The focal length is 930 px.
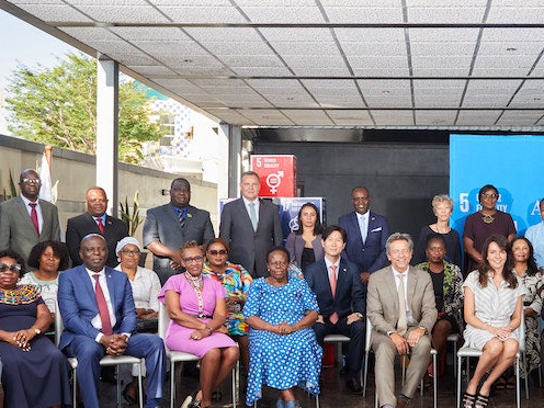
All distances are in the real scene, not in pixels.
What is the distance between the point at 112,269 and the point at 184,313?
54 centimetres

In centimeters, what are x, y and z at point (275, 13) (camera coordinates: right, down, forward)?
(4, -146, 722)

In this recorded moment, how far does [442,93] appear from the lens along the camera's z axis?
11.5 meters

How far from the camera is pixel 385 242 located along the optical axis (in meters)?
7.65

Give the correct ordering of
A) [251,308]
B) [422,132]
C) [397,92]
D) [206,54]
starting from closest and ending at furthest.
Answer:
[251,308] < [206,54] < [397,92] < [422,132]

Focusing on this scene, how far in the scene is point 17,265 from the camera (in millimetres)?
5522

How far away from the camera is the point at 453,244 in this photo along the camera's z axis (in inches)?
292

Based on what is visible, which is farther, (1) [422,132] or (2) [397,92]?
(1) [422,132]

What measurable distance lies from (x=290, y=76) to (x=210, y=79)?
0.93 meters

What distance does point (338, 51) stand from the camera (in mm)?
8756

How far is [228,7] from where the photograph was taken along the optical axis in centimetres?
705

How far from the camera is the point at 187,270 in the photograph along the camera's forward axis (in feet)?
20.3

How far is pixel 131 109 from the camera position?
31401mm

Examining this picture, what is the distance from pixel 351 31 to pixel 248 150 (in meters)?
8.75

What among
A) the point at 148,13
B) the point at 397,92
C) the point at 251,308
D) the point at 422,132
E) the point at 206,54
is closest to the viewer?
the point at 251,308

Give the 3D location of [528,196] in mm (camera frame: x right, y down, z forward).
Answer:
(2306, -67, 8185)

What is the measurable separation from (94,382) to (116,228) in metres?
1.99

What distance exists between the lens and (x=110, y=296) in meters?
5.87

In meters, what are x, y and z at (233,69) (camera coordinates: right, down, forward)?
(-0.40, -1.41, 9.92)

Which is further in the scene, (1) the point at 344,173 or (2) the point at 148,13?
(1) the point at 344,173

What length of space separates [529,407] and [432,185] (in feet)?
35.5

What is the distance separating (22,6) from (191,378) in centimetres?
311

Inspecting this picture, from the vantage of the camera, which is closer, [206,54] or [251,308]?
[251,308]
